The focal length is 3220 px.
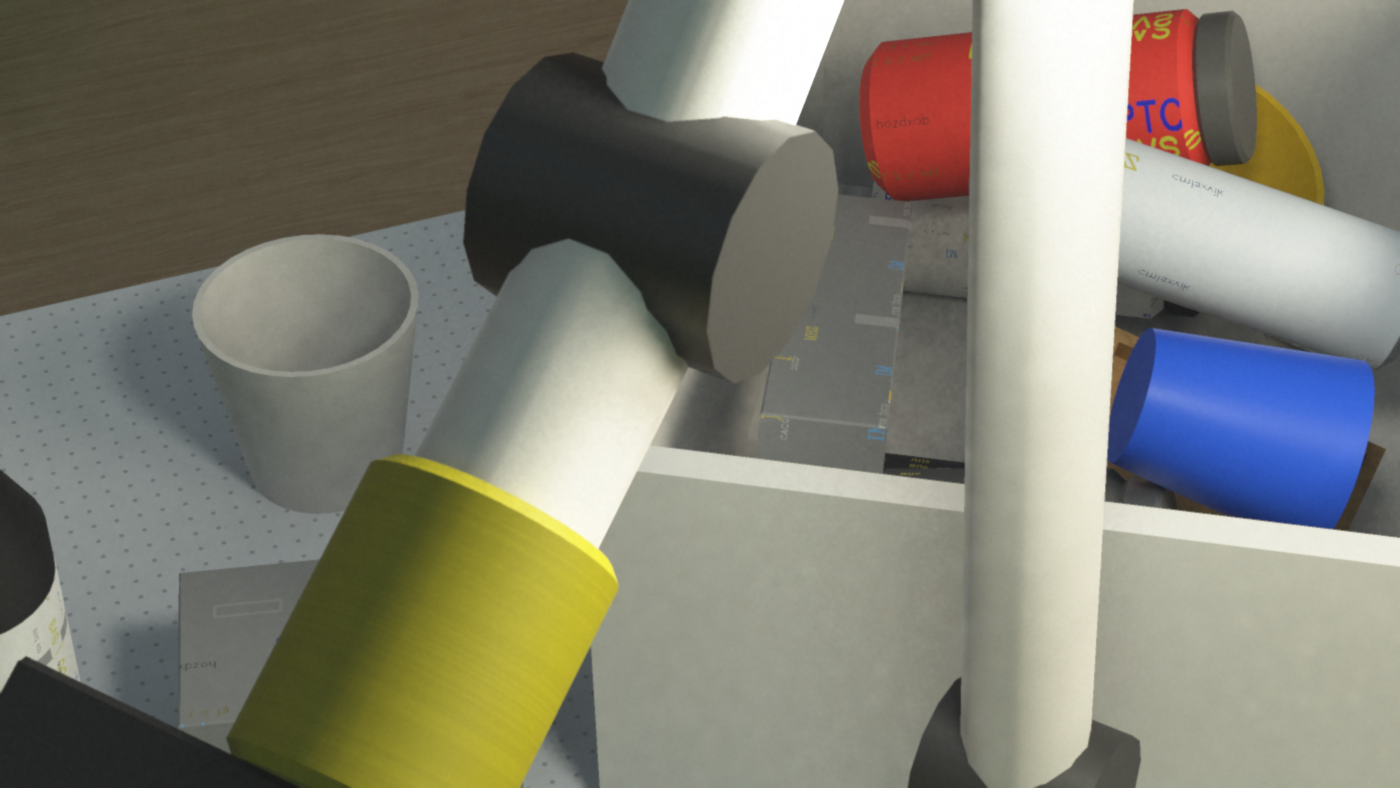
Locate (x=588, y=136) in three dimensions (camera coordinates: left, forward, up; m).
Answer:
(0.022, 0.644, 0.051)

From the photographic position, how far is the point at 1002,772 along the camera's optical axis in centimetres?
100.8

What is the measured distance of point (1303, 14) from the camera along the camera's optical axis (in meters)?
1.356

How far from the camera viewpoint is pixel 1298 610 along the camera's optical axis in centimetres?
104.9

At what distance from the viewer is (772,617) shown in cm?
110.2

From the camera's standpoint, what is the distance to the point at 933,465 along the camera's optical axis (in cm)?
124.8

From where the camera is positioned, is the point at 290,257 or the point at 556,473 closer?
the point at 556,473

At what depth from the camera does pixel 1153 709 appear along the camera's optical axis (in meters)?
1.093

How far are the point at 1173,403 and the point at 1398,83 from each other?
0.329 meters

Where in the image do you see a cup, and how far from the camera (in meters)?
(311, 328), 1.331 meters

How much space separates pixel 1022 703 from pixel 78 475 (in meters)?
0.501

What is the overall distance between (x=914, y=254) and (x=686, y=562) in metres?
0.310

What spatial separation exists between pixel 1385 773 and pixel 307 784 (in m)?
0.573

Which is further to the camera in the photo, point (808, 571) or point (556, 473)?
point (808, 571)

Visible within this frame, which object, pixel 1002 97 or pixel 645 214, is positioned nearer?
pixel 645 214

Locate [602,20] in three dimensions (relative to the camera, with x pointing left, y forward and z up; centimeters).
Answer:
(8.0, 265.9, 30.8)

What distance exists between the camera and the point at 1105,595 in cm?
106.3

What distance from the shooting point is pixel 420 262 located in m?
1.433
